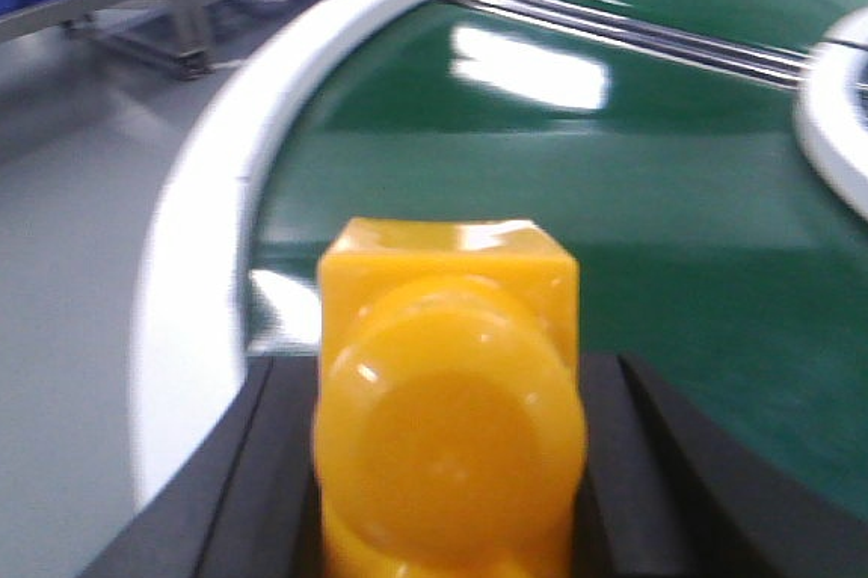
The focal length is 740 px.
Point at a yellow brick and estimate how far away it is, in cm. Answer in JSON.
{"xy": [449, 394], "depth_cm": 8.0}
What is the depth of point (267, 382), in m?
0.104
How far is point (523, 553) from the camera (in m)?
0.087
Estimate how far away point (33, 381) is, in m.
1.534
